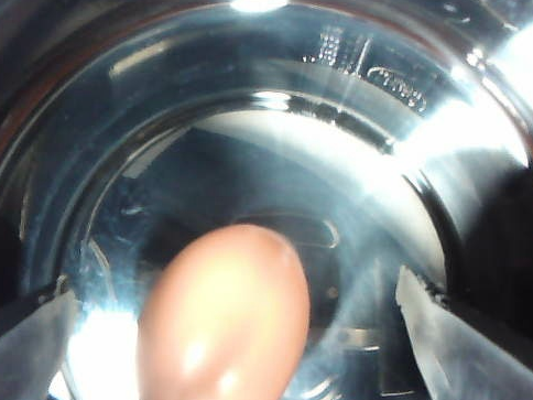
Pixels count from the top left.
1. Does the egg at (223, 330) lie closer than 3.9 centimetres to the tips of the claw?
yes
